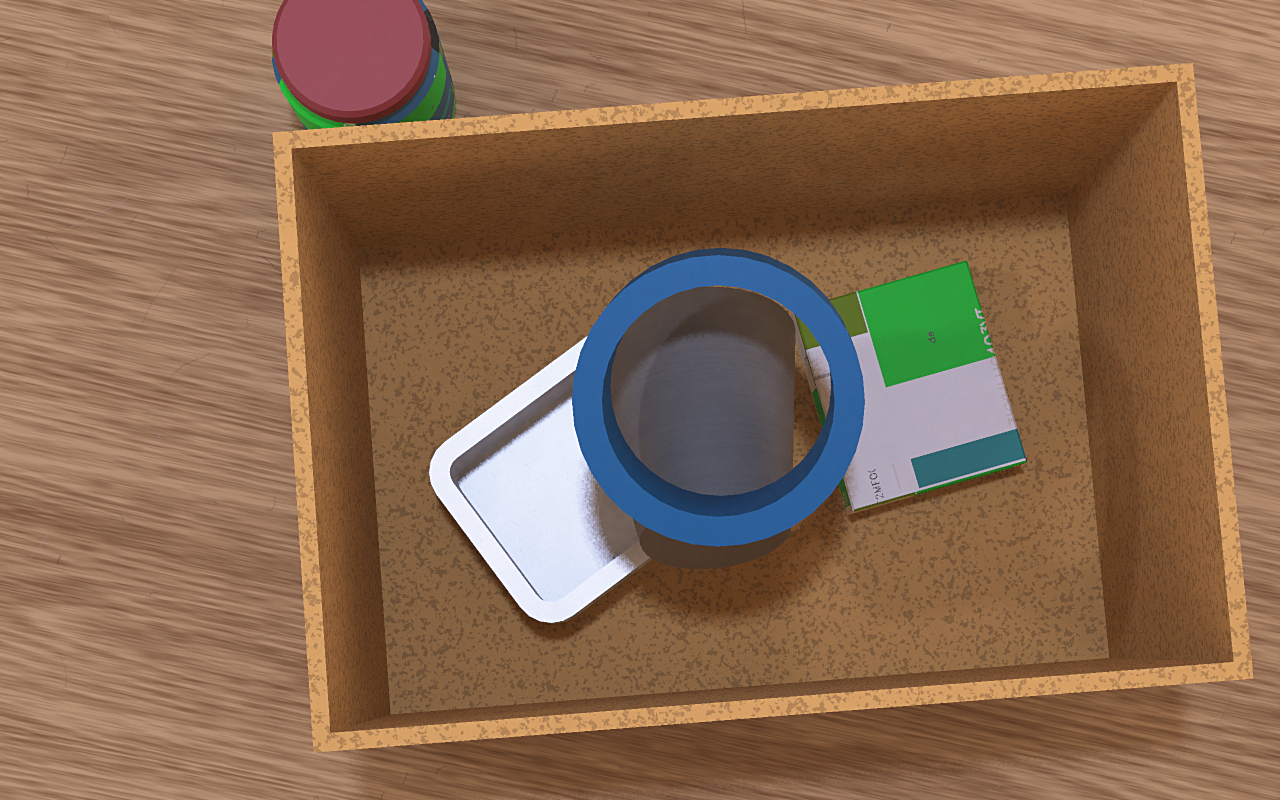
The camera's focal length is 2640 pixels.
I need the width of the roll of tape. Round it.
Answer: 10 centimeters
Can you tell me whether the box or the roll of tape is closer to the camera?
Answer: the roll of tape
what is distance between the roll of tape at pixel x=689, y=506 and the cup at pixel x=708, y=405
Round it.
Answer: 6 centimeters
